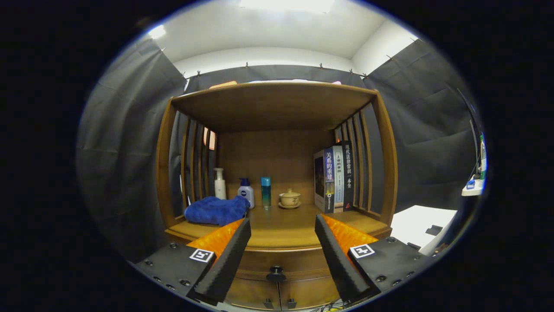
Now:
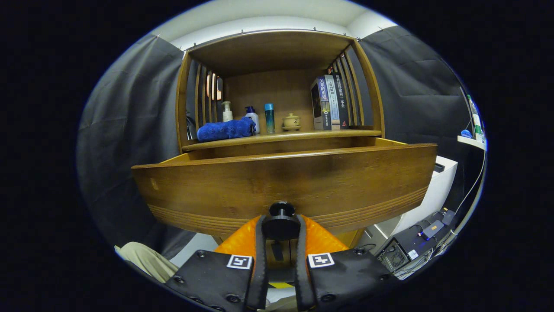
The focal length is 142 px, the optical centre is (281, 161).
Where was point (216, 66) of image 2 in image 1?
[208, 121]
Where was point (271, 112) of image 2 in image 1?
[268, 187]
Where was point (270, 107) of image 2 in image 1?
[267, 182]
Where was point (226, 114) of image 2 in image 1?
[218, 183]
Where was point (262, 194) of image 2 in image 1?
out of view
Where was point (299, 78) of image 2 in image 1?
[302, 142]
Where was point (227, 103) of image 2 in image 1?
[220, 170]
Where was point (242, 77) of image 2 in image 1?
[238, 135]
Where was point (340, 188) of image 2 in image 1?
out of view
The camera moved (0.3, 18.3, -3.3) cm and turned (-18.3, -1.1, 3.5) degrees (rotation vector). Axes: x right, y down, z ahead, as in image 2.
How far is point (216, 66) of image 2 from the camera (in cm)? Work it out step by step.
Same point in image 1: (208, 121)
Lens distortion: too large to triangulate
Estimated depth ≈ 43.2 cm
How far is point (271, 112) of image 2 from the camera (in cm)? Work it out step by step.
Same point in image 1: (268, 187)
Lens distortion: too large to triangulate
Estimated depth ≈ 57.6 cm
